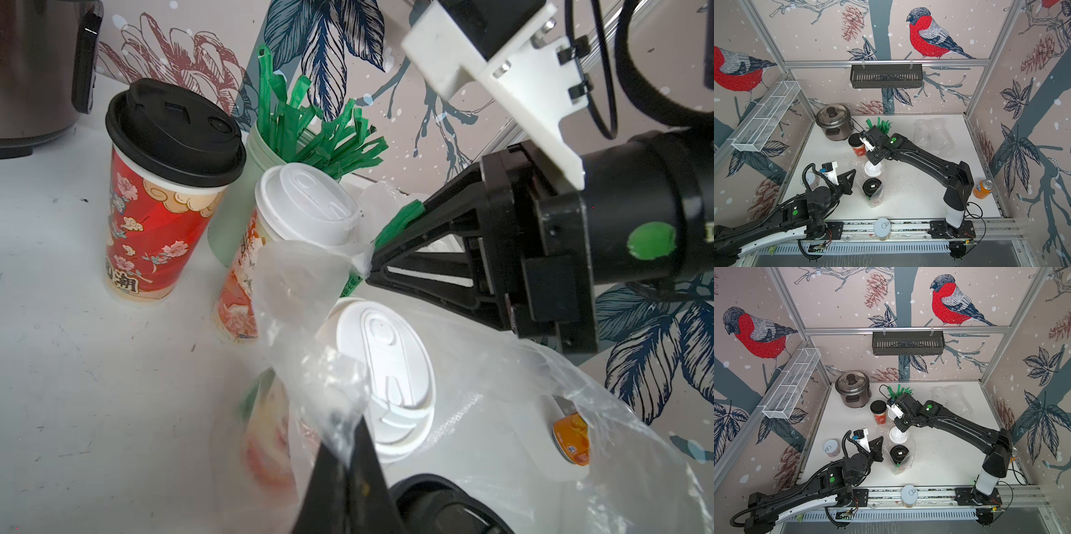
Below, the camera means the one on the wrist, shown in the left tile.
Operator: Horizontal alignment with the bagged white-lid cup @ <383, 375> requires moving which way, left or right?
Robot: Right.
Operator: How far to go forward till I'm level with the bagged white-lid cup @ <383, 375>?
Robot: 0.054 metres.
